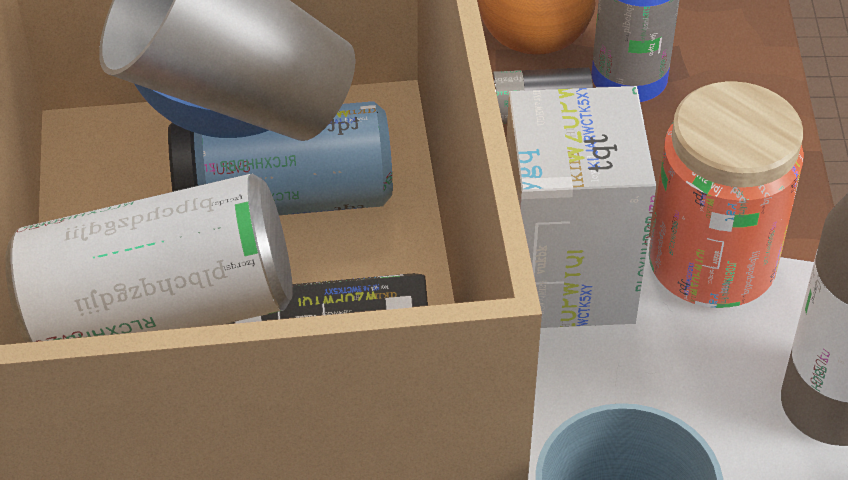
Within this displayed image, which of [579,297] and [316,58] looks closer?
[316,58]

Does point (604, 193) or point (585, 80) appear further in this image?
point (585, 80)

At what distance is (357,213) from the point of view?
1.067 m

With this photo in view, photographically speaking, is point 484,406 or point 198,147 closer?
point 484,406

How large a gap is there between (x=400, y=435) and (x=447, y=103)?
23.3 centimetres

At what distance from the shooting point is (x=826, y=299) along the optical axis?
34.98 inches

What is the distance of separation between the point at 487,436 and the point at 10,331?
274 millimetres

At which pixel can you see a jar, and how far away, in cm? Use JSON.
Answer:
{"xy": [296, 166], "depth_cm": 102.2}

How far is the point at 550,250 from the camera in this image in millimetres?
961

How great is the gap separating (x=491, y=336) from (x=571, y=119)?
242mm

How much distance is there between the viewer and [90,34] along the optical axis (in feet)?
3.549

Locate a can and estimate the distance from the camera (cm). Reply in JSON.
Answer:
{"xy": [152, 264], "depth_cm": 80.2}

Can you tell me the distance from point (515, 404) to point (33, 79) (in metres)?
0.453

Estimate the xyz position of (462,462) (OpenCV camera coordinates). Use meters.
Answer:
(0.018, 0.103, 0.817)

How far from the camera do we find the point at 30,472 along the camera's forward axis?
30.79 inches

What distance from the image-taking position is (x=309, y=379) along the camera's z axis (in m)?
0.755

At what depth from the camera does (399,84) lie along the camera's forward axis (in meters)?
1.141

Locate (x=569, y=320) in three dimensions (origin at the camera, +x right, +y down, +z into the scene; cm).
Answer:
(8.3, 4.6, 100.9)

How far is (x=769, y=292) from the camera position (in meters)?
1.031
